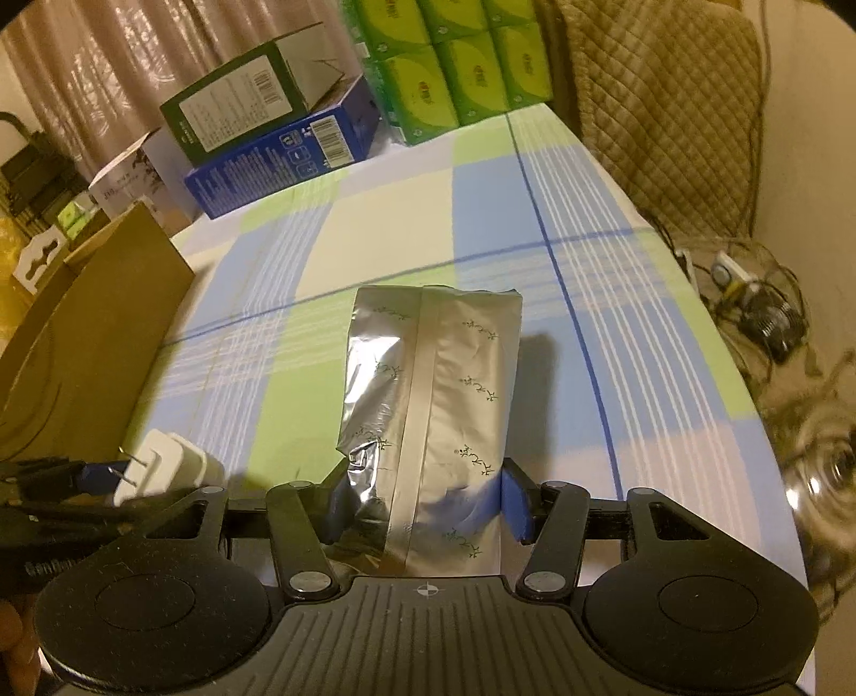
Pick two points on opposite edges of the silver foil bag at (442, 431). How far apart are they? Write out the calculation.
Actual size ~ 5.6 cm
Endpoints: (341, 423), (505, 437)
Size in the image = sqrt((505 - 341)**2 + (437 - 423)**2) = 165 px
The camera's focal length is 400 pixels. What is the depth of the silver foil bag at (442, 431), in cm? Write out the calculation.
Distance from the camera = focal length * actual size / size in the image = 400 * 5.6 / 165 = 13.6 cm
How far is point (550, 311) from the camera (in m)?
0.25
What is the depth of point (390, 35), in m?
0.35
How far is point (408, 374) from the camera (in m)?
0.14
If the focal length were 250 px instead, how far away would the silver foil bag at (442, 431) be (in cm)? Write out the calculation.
Distance from the camera = focal length * actual size / size in the image = 250 * 5.6 / 165 = 8.5 cm
